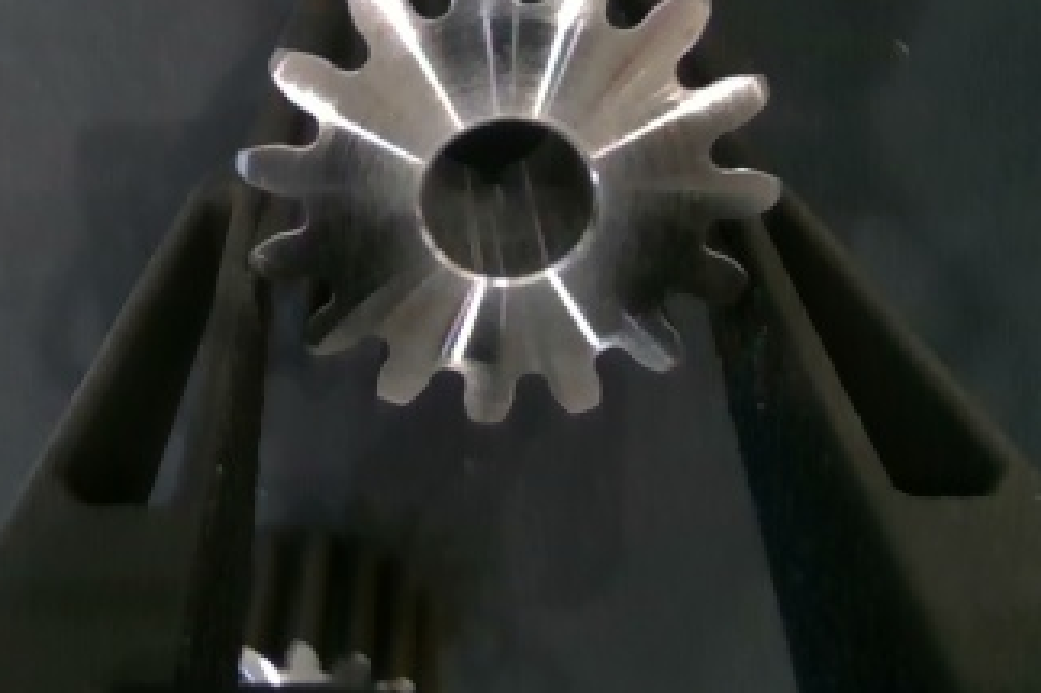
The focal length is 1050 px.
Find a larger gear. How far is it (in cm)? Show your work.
Location: (510, 185)
Edge pixels: (354, 27), (666, 316)
Apparent size = sqrt((666 - 354)^2 + (316 - 27)^2) = 425 px
Real size: about 4.1 cm
Distance = focal length * real size / apparent size = 1050 * 4.1 / 425 = 10.1 cm
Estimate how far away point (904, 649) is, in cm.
6.9
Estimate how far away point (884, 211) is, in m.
0.15
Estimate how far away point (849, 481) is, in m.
0.08
